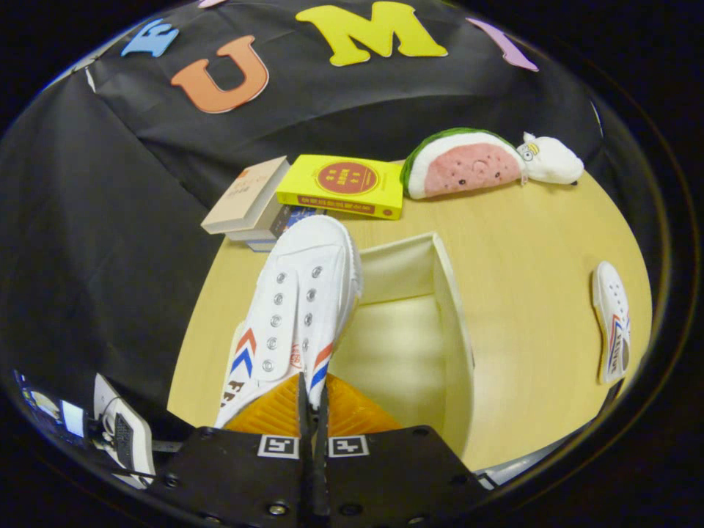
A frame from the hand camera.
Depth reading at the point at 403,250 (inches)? 9.6 inches
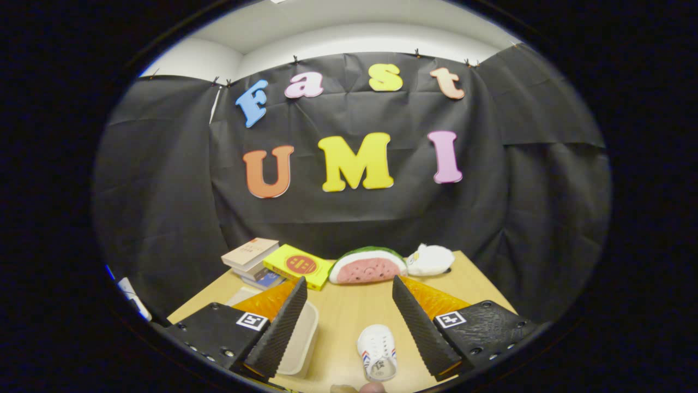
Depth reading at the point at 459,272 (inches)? 22.2 inches
